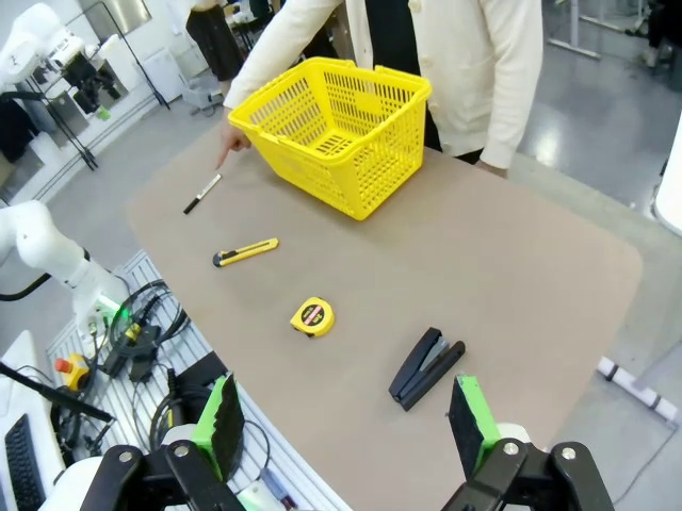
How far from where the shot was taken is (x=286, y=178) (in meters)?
0.818

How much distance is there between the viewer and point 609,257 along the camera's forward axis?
20.96 inches

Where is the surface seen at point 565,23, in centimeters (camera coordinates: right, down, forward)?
(216.2, -231.9, 276.0)

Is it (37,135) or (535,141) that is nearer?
(535,141)

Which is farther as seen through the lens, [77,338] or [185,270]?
[77,338]

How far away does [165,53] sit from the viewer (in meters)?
3.510

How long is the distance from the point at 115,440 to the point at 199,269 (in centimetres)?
47.4

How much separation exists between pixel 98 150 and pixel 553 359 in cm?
482.1

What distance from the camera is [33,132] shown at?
10.211ft

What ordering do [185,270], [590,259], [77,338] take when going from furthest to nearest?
[77,338], [185,270], [590,259]

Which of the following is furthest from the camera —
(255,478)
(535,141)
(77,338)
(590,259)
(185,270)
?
(535,141)

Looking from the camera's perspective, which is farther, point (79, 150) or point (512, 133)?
point (79, 150)

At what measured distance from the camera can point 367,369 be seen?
551mm

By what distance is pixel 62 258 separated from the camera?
76.4 centimetres

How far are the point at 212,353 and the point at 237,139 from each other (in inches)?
19.38

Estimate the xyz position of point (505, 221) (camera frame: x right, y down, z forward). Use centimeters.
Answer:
(28.6, -7.3, 62.9)

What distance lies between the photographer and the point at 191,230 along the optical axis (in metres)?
0.856

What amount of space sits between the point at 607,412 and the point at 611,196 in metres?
1.128

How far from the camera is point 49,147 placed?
3348 mm

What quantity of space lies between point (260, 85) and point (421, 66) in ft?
1.224

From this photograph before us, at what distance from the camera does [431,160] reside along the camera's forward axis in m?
0.764

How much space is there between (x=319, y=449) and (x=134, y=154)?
12.401 feet

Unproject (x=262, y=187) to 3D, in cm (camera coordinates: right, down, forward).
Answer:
(-18.1, -17.6, 86.8)
